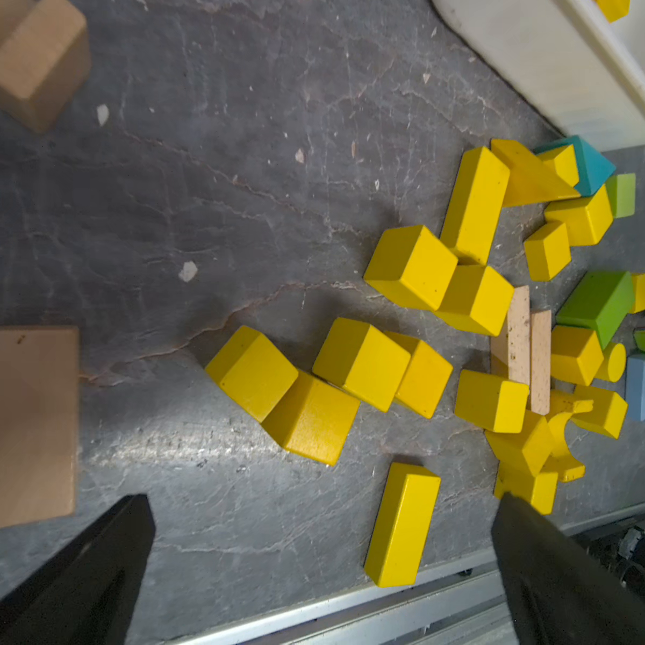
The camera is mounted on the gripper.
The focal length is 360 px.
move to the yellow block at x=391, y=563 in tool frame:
right 4.1 cm; down 12.0 cm; forward 5.9 cm
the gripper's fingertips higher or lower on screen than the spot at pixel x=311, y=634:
higher
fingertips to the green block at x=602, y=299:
29.3 cm
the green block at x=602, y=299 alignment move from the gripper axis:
right 22.1 cm; down 2.8 cm
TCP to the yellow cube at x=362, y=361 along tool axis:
7.2 cm
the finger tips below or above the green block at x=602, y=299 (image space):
below
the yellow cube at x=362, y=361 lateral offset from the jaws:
right 2.0 cm
